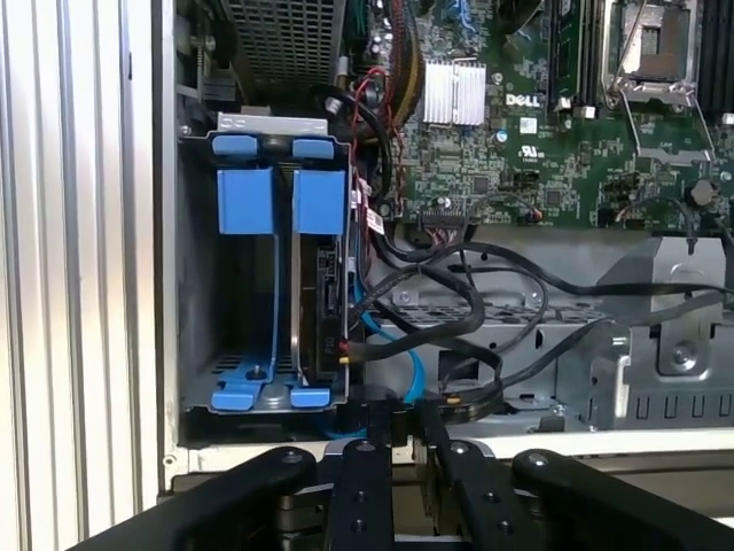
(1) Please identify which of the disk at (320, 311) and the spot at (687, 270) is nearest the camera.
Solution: The disk at (320, 311) is closer to the camera.
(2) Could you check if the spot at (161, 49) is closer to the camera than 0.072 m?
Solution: No
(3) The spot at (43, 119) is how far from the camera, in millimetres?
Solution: About 312 mm from the camera.
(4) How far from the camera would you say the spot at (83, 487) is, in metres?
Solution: About 0.329 m.
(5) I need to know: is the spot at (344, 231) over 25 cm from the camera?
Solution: No
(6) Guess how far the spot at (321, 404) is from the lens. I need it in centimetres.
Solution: It's 18.9 cm away.
